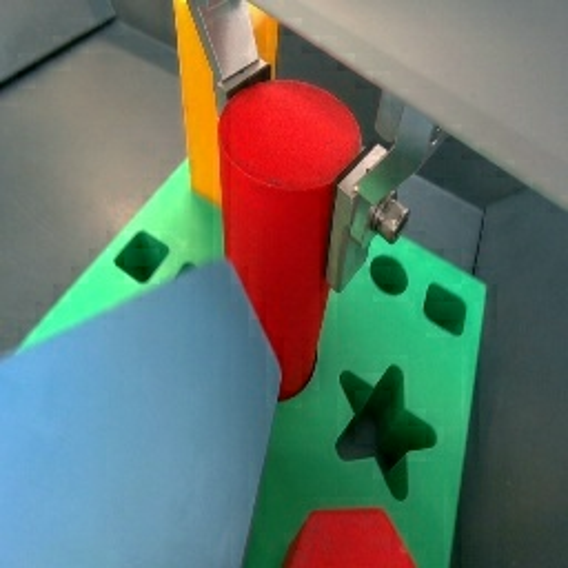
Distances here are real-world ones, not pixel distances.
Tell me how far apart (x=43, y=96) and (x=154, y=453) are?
0.415m

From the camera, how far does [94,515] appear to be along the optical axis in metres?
0.065

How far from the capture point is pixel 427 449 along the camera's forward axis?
0.183 meters

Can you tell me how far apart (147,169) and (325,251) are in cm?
26.1

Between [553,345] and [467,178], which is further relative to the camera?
[467,178]

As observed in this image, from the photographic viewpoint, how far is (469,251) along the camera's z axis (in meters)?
0.326

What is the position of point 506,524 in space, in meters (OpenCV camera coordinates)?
(0.123, 0.097, 0.185)

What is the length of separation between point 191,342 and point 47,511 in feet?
0.120

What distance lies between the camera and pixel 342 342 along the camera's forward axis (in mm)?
208

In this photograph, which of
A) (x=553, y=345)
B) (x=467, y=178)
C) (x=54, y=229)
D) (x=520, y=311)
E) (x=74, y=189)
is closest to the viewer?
(x=553, y=345)

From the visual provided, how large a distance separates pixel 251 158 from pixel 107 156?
0.284 metres

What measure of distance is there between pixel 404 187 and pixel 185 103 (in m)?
0.240

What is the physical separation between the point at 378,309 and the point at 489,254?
0.526 ft

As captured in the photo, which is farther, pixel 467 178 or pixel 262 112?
pixel 467 178

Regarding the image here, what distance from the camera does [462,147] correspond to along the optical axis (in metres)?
0.338

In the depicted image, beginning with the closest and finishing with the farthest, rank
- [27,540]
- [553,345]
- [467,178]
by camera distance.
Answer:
1. [27,540]
2. [553,345]
3. [467,178]

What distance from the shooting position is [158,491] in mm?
68

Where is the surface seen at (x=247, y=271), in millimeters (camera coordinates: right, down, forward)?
(-12, -3, 133)

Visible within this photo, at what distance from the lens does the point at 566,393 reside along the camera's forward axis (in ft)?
0.665

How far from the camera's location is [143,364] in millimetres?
80

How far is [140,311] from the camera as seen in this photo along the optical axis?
8.6 cm

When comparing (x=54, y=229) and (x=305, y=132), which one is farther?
(x=54, y=229)

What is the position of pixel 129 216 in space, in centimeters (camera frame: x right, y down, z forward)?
(-13.0, -4.5, 30.3)
